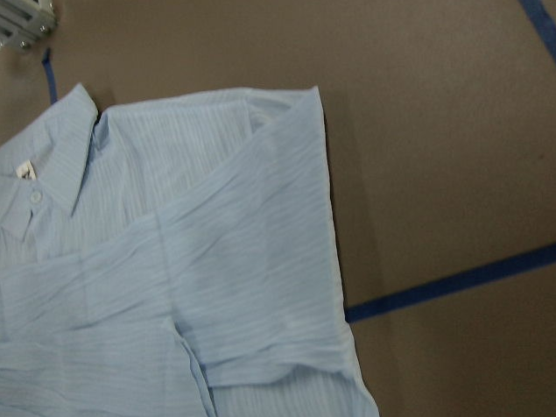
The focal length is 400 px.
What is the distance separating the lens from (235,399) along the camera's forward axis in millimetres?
279

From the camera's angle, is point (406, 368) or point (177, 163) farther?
point (177, 163)

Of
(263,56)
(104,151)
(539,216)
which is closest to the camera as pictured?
(539,216)

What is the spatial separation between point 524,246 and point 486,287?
0.101 feet

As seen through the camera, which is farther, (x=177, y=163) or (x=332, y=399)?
(x=177, y=163)

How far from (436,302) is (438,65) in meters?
0.150

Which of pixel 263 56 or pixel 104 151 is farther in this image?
pixel 104 151

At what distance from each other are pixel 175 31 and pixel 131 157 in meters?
0.120

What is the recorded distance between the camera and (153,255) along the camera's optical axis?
1.082ft

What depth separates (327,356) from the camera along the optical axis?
25.3 cm

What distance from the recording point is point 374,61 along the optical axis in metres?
0.279

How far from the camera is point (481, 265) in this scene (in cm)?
23.1

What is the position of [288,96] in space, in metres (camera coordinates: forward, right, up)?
(0.304, 0.008, 0.084)

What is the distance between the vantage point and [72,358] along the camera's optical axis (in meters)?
0.348

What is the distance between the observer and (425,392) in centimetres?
23.2

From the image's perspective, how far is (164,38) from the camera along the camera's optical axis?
36.9cm

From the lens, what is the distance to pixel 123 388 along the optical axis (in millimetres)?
319

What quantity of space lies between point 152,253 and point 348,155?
0.175 meters

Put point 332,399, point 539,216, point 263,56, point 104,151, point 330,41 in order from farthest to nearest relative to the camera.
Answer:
point 104,151
point 263,56
point 330,41
point 332,399
point 539,216

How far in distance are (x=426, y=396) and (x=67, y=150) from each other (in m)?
0.369

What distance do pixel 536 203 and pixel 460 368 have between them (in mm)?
101

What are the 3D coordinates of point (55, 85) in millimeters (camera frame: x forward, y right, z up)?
(423, -233, 129)

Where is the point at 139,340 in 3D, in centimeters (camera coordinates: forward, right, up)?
(32.0, -10.9, -10.4)
